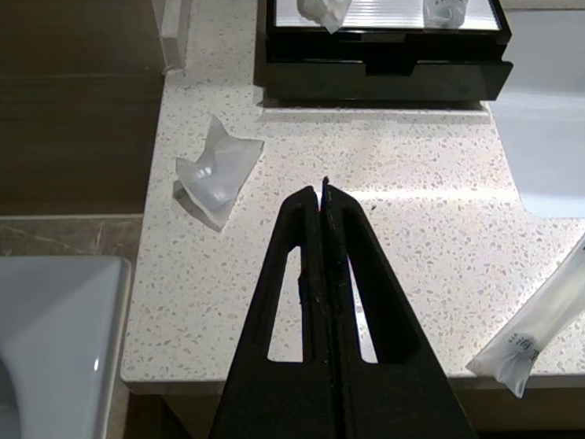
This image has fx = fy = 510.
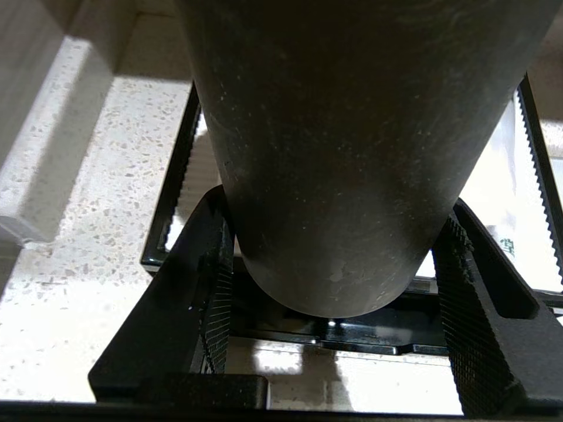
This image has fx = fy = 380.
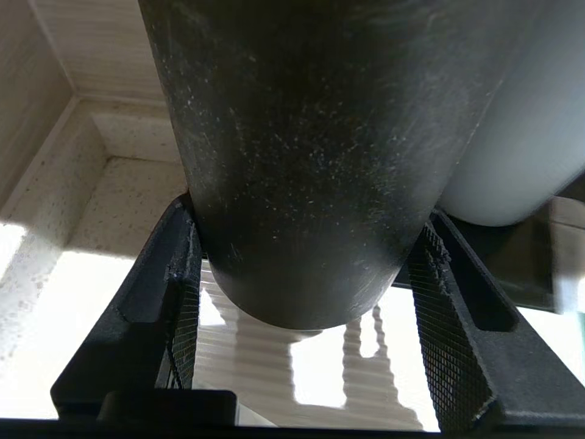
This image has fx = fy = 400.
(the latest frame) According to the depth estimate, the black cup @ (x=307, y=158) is 0.069 m from the camera.
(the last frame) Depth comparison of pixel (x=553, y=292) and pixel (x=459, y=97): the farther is pixel (x=553, y=292).
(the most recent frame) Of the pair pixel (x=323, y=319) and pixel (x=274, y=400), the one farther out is pixel (x=274, y=400).
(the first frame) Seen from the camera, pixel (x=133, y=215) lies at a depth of 0.717 m.
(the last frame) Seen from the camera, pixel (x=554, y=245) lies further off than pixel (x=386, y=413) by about 0.029 m.
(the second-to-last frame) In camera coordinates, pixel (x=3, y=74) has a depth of 0.219 m.
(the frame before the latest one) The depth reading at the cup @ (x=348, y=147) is 0.065 m.
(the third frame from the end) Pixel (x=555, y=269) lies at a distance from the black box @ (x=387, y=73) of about 0.212 m.
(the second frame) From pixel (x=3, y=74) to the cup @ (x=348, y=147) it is 0.235 m.
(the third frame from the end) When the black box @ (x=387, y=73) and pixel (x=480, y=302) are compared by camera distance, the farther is the black box @ (x=387, y=73).
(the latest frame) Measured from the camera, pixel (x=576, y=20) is 0.111 m away.
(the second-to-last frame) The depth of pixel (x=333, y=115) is 0.060 m.
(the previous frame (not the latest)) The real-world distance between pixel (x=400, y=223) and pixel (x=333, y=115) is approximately 0.035 m.
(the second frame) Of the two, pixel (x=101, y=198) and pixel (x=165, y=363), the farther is pixel (x=101, y=198).
